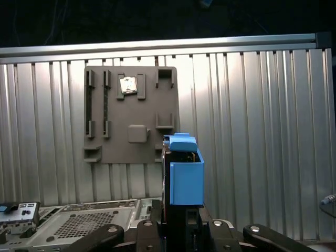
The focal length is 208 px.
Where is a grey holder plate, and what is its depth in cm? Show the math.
Pixel: (132, 115)
Endpoints: (131, 66), (131, 164)
Span in pixels = 164 - 66 = 98 px
True span ≈ 22.0 cm
Distance from the camera = focal length · true span / span in pixels = 208 · 22.0 / 98 = 46.7 cm
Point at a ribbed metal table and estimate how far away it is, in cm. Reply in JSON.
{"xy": [262, 130], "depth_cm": 48.6}
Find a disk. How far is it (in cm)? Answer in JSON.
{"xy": [187, 181], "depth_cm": 12.1}
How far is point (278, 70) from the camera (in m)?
0.487
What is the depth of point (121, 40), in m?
1.310
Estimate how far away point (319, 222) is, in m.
0.491
